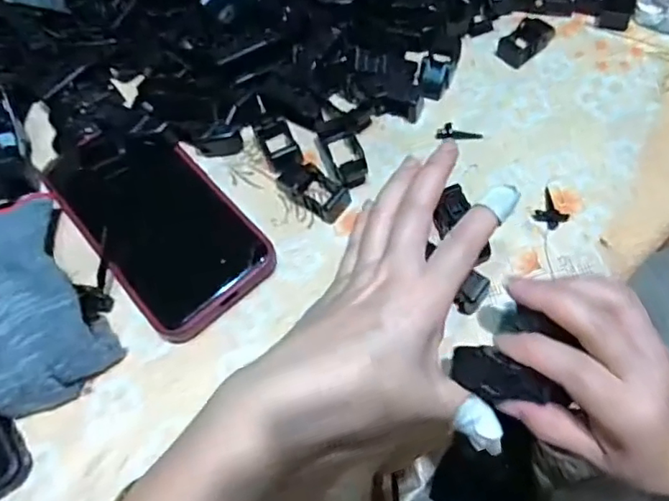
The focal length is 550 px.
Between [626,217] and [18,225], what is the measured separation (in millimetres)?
368

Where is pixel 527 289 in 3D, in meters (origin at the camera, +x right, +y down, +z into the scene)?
(0.094, 0.019, 0.258)

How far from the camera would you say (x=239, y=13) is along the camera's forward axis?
39.4cm

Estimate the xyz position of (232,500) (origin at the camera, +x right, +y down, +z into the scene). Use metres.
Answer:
(-0.038, 0.097, 0.231)

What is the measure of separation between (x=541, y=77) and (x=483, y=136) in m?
0.072

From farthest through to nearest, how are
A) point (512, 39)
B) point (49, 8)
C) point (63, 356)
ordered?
point (49, 8), point (512, 39), point (63, 356)

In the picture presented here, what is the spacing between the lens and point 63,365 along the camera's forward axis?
31.3cm

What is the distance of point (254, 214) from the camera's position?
0.364 metres

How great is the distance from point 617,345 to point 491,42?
0.862 ft

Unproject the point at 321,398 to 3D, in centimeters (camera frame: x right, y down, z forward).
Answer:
(-0.4, 6.0, 23.3)

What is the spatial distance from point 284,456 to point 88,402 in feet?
0.485

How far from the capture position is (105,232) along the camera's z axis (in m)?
0.346

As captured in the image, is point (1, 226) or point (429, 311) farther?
point (1, 226)

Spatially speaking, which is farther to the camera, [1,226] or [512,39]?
[512,39]

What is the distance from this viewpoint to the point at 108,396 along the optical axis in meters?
0.329

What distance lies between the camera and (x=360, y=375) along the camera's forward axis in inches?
9.27

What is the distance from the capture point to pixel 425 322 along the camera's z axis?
0.810ft

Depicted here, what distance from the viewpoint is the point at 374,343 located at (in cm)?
23.9

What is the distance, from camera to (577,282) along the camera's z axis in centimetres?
26.5

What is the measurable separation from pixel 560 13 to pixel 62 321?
0.399 metres

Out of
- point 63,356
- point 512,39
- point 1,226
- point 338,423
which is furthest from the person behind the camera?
point 512,39

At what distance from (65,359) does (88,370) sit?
0.013 meters

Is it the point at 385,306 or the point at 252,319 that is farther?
the point at 252,319
